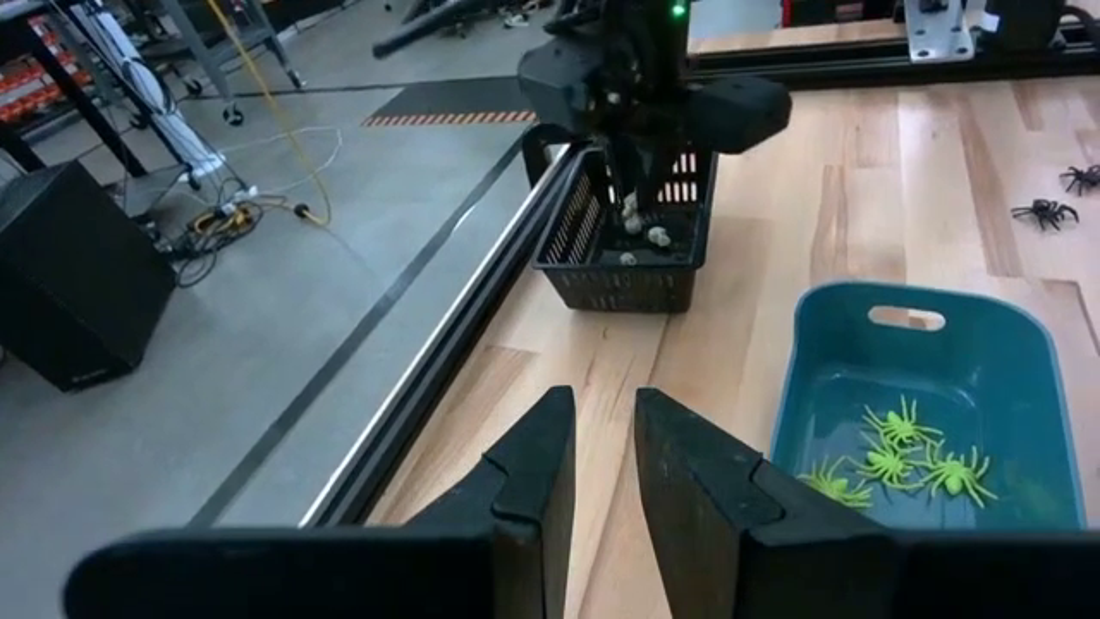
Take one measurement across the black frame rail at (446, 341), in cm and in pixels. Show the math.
Real size ≈ 3.0 cm
Endpoints: (433, 332), (469, 357)
Size in the image = √((469 − 433)² + (357 − 332)²) = 44 px
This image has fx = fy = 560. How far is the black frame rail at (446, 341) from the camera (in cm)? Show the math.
Distance from the camera = focal length × real size / size in the image = 560 × 3.0 / 44 = 38.2 cm
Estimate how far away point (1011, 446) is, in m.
0.244
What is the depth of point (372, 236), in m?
2.225
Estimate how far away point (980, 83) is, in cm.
50.5
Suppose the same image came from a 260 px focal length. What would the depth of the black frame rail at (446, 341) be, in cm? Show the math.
Distance from the camera = focal length × real size / size in the image = 260 × 3.0 / 44 = 17.7 cm
